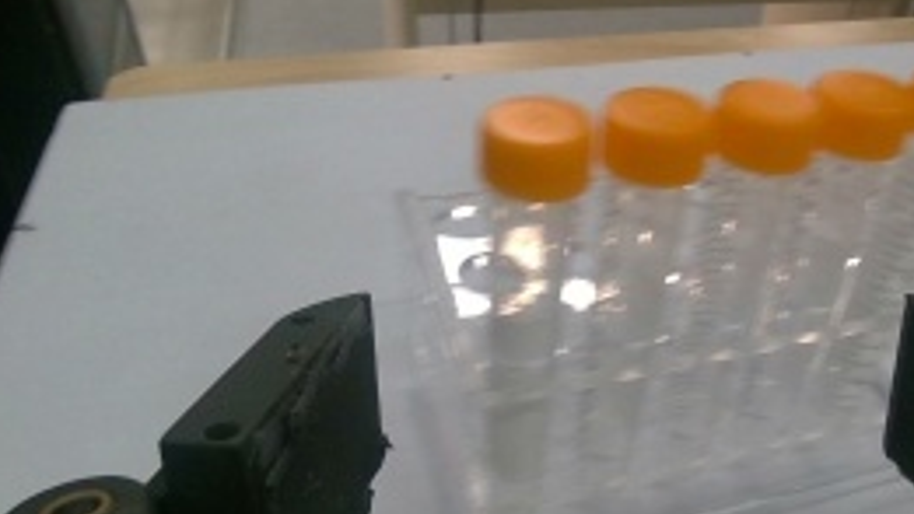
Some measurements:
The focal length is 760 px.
Input: Does the orange cap located at 534,131 measure wider than 0.8 cm across? Yes or no?
Output: yes
